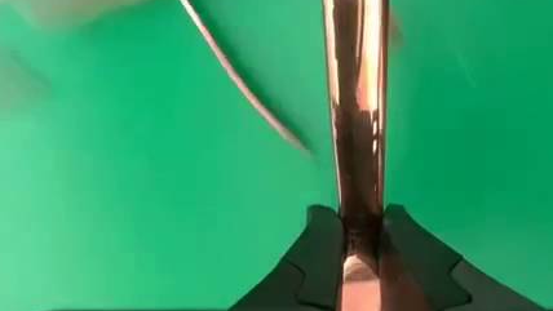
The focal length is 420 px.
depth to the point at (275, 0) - 20.2 cm
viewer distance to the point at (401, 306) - 7.8 cm
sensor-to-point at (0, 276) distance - 28.5 cm
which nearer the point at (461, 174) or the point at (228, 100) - the point at (461, 174)
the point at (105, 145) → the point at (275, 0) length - 12.5 cm
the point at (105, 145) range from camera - 24.6 cm
